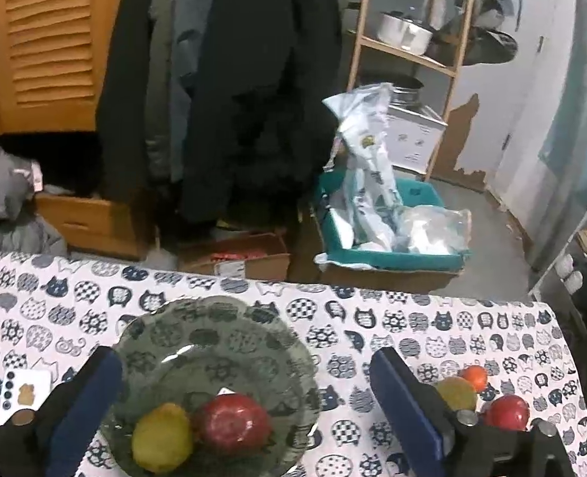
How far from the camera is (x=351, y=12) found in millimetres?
843

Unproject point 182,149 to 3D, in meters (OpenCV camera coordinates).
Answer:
(-0.200, -0.168, 0.559)

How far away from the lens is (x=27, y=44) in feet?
1.438

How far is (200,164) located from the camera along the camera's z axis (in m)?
0.557

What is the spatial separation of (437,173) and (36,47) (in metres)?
1.960

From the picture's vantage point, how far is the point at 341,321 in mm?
437

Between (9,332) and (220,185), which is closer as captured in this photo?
(9,332)

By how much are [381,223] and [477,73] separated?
1.376 metres

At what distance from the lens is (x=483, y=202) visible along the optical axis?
5.854 feet

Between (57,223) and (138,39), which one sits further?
(57,223)

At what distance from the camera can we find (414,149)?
821mm

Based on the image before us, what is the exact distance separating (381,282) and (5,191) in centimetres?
88.2

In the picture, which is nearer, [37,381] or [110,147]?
[37,381]

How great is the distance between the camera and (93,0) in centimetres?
41.5

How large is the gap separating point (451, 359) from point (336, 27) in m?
0.748

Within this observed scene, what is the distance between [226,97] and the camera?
48.4 centimetres

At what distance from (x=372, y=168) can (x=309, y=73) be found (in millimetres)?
215

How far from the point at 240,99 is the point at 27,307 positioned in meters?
0.463

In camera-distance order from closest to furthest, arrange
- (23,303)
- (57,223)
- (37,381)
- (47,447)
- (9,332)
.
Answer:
1. (47,447)
2. (37,381)
3. (9,332)
4. (23,303)
5. (57,223)

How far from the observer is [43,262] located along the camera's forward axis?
0.387 metres

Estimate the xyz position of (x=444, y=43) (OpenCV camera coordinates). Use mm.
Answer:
(464, -567, 751)

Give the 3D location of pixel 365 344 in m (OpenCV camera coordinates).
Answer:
(0.104, 0.146, 0.431)

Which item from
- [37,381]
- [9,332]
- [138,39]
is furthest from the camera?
[138,39]
